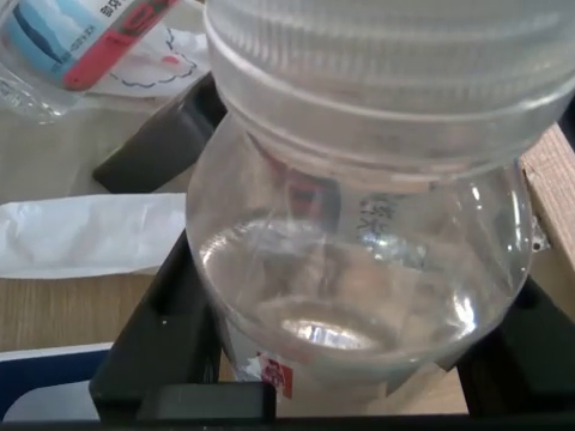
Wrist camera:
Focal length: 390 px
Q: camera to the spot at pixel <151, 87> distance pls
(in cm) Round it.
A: 30 centimeters, roughly.
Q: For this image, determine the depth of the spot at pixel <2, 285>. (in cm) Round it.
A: That's 20 centimeters.
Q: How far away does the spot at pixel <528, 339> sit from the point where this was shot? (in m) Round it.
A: About 0.07 meters from the camera.
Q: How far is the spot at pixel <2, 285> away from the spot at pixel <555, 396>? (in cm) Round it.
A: The distance is about 24 centimeters.
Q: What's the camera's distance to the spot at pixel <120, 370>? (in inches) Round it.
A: Depth: 3 inches.
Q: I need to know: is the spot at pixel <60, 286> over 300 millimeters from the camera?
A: nope
